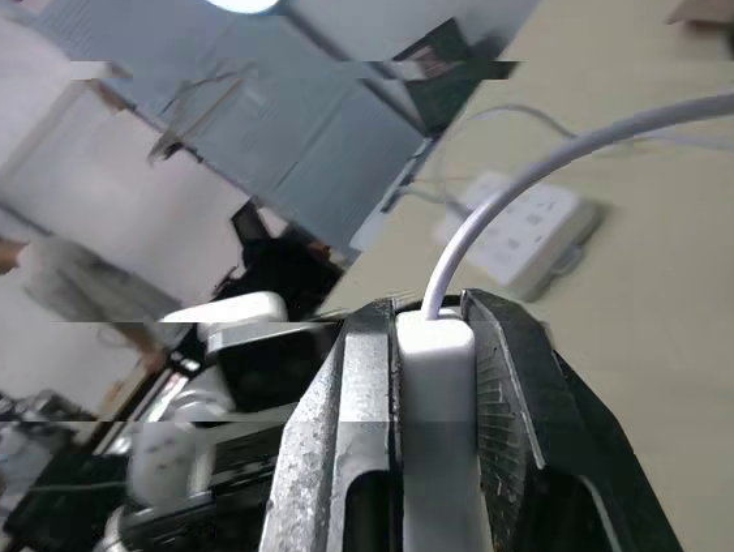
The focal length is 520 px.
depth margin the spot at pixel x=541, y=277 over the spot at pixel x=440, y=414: 286 millimeters
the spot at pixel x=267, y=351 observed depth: 188 millimeters
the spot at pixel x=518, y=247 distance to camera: 380 millimeters
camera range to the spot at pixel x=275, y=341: 188 millimeters
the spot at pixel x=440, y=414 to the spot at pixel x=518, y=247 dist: 315 millimeters
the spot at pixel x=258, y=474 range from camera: 188 millimeters
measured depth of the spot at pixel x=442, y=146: 730 millimeters
